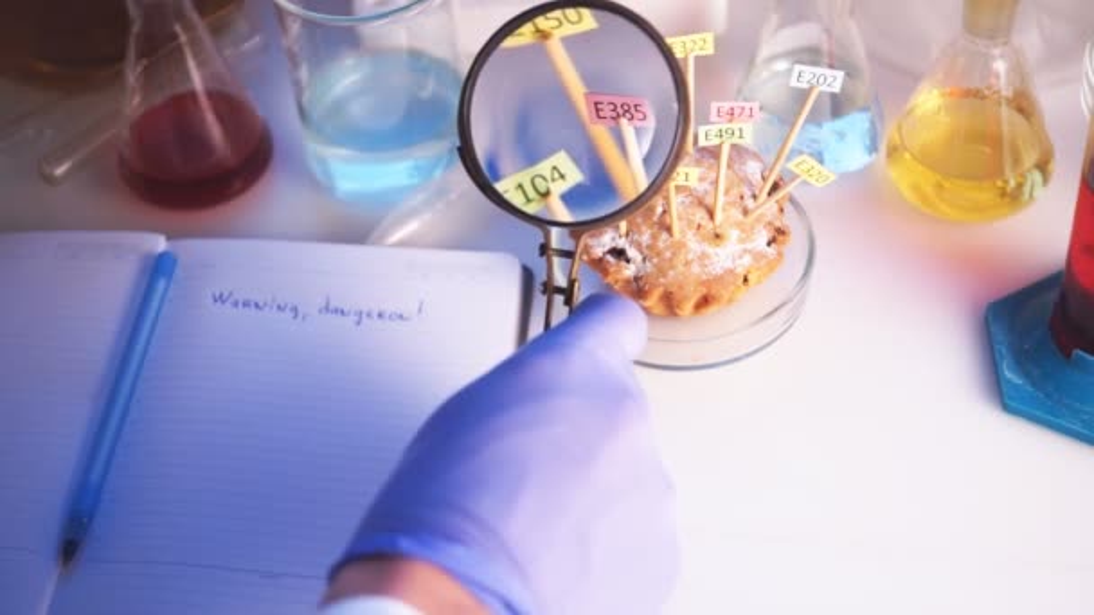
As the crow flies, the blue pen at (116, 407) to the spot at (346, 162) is fifteen centimetres.
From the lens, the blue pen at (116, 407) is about seventy-two centimetres away.
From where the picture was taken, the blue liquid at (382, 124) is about seventy-nine centimetres away.
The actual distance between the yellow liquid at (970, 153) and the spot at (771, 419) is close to fifteen centimetres.
